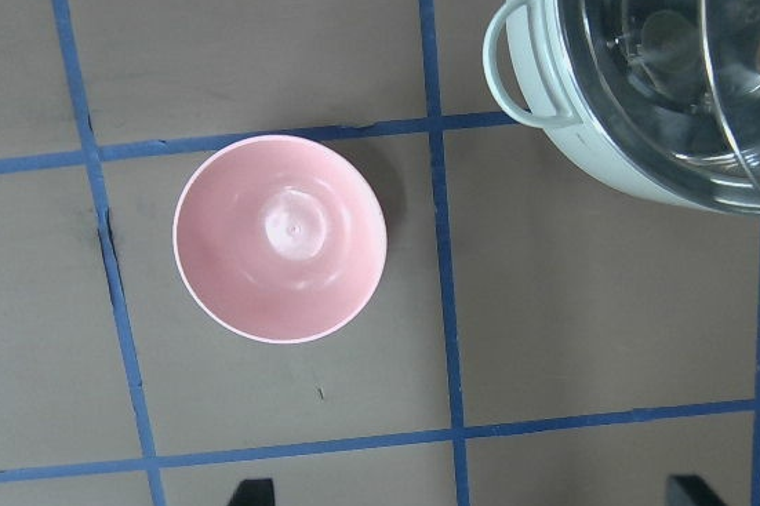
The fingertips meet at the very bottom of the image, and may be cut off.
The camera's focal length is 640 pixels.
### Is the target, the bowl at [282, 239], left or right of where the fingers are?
Left.

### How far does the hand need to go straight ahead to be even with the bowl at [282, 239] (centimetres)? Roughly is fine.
Approx. 30 cm.

